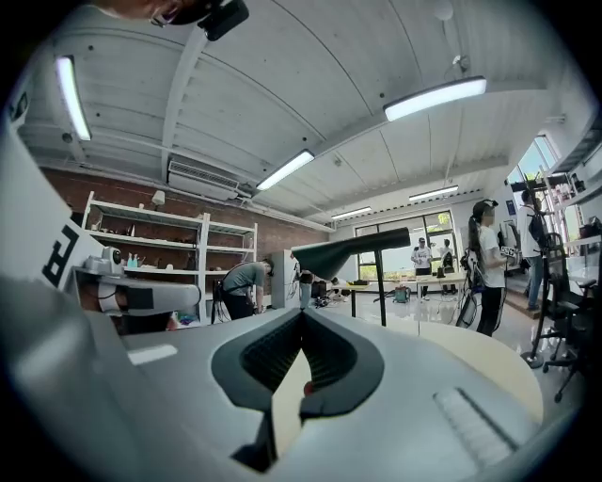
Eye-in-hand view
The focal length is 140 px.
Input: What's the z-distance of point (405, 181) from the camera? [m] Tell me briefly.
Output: It's 2.35 metres away.
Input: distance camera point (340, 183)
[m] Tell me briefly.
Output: It's about 2.66 metres away.
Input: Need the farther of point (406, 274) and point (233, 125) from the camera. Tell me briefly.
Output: point (406, 274)
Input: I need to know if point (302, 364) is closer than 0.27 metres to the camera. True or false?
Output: False.
